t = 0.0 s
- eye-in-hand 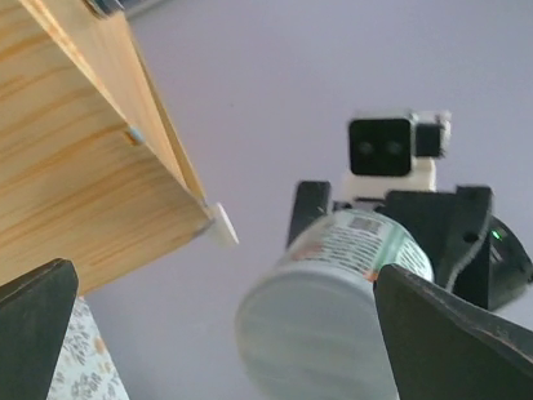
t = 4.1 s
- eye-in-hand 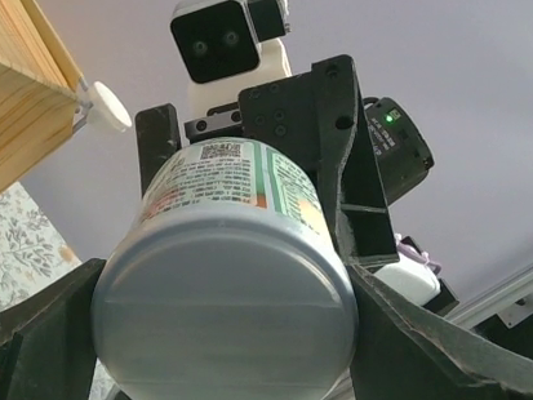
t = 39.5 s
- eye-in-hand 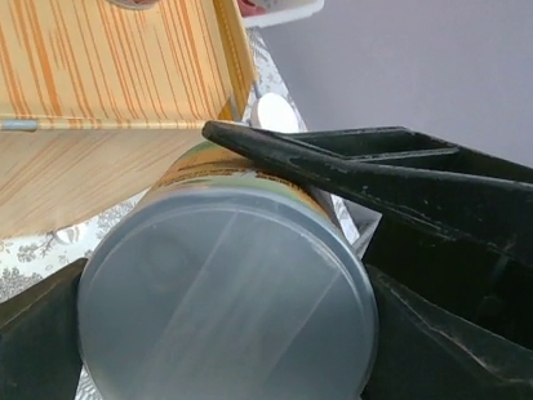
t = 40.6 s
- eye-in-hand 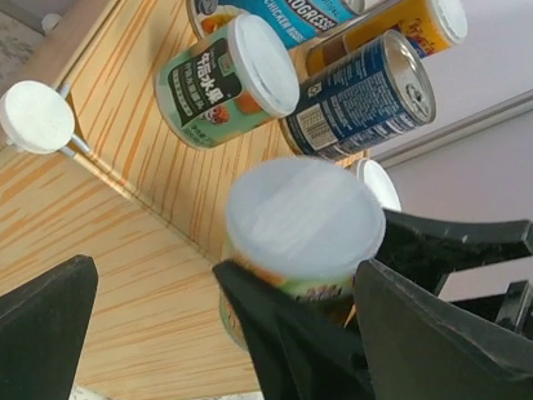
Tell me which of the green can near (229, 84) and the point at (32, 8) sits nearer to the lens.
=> The green can near (229, 84).
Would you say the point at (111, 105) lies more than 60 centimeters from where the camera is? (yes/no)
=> No.
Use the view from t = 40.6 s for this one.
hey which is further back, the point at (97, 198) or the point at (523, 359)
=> The point at (97, 198).
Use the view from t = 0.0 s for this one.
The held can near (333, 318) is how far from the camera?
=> 16.8 centimeters.
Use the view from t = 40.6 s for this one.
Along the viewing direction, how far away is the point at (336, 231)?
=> 22.4 centimeters.
